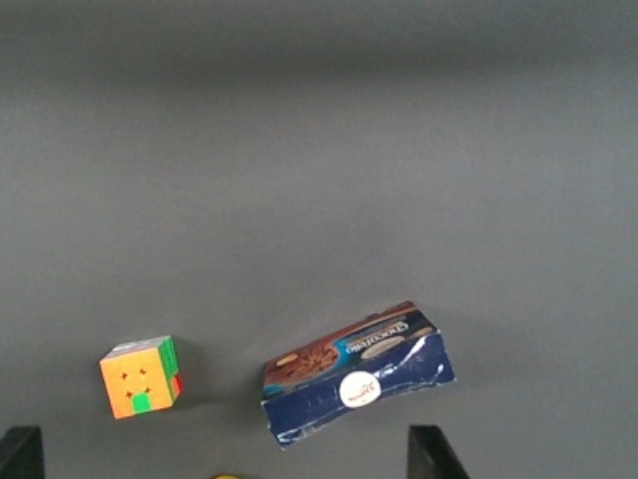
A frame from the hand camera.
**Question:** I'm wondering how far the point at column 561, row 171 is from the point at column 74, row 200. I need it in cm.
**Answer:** That's roughly 47.4 centimeters.

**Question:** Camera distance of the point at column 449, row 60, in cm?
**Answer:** Around 62.2 centimeters.

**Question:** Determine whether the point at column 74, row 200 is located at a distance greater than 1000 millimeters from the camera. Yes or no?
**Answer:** No.

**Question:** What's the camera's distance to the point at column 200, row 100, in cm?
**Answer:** 60.7 centimeters from the camera.

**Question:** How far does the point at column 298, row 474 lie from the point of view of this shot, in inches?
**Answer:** Around 25.2 inches.

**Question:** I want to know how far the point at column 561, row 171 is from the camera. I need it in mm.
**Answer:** Its depth is about 640 millimeters.

